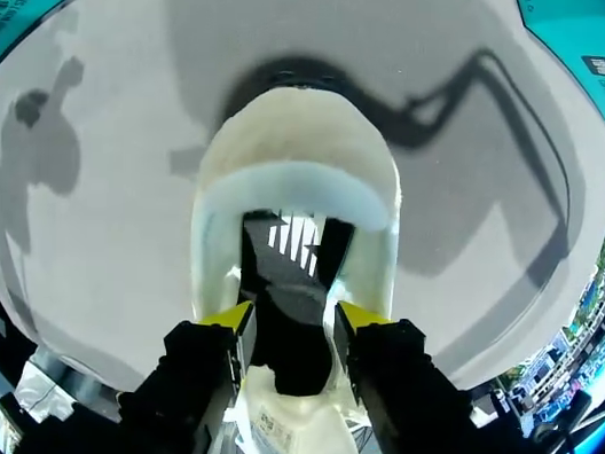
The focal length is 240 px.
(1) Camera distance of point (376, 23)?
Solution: approximately 0.117 m
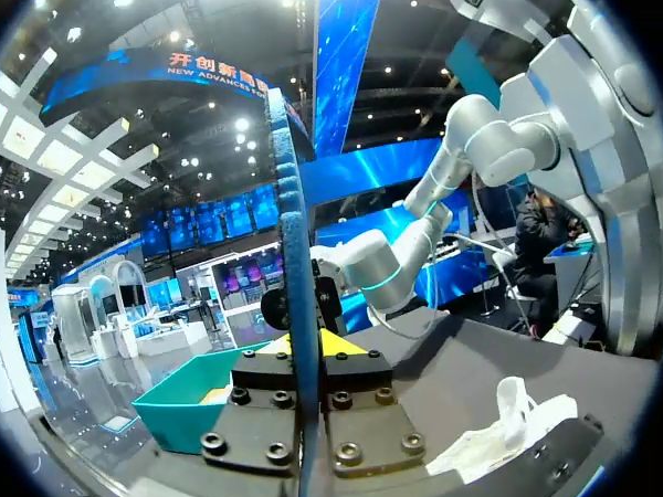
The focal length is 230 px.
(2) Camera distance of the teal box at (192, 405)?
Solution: approximately 0.296 m
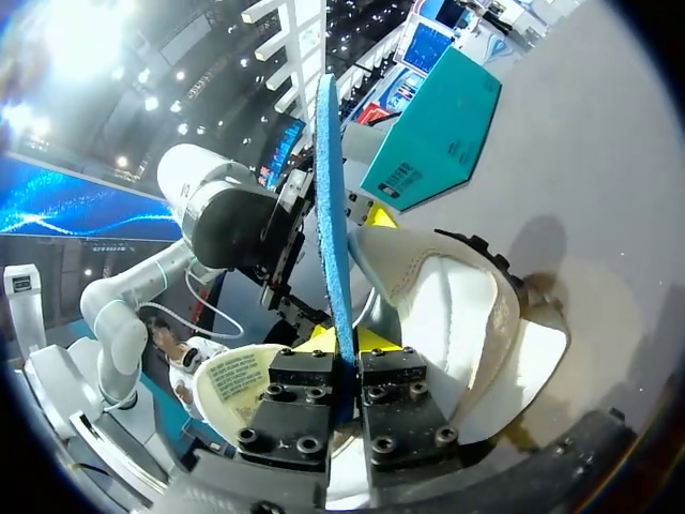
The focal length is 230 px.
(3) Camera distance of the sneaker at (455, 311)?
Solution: approximately 0.079 m
